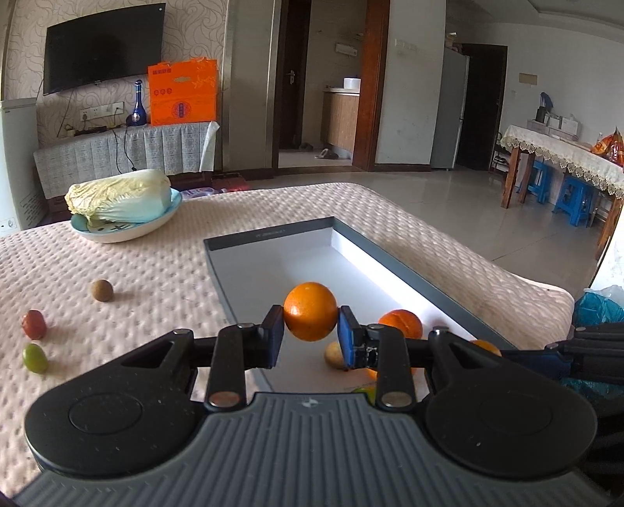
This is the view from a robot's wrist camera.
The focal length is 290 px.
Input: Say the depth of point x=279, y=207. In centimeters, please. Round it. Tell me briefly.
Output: In camera coordinates, point x=279, y=207 has a depth of 51 cm.
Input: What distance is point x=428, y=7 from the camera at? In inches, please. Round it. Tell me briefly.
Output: Point x=428, y=7 lies at roughly 80 in from the camera.
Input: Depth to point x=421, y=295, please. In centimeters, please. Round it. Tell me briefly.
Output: Point x=421, y=295 appears at a camera distance of 26 cm.
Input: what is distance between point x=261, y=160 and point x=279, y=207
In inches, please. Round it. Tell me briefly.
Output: As the crow flies, point x=261, y=160 to point x=279, y=207 is 71 in.
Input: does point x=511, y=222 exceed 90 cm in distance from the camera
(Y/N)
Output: Y
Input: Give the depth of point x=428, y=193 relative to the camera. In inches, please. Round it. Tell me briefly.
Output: The distance between the lens and point x=428, y=193 is 94 in.
